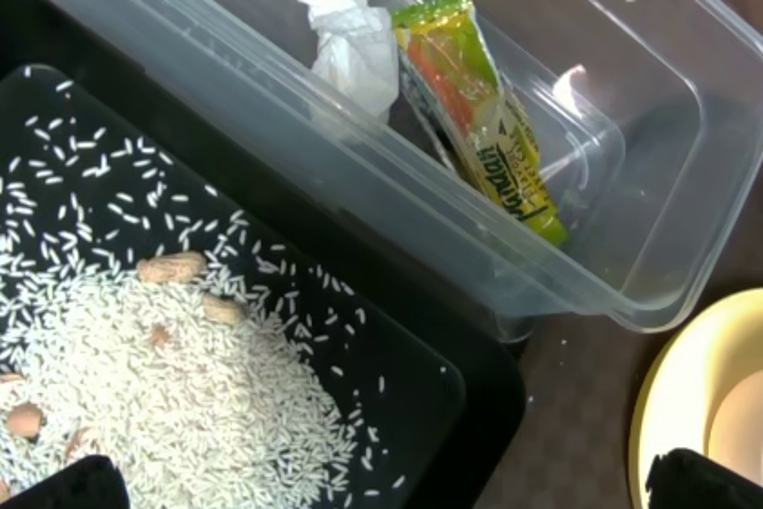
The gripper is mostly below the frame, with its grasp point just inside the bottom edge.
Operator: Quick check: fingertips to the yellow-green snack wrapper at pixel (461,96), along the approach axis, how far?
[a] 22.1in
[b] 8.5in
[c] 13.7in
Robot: b
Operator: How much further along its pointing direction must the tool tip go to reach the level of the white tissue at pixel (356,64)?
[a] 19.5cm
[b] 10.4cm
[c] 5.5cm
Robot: a
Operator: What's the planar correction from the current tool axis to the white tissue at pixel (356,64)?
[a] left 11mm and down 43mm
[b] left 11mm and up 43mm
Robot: b
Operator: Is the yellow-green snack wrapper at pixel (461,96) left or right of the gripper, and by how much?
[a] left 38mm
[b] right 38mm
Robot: b
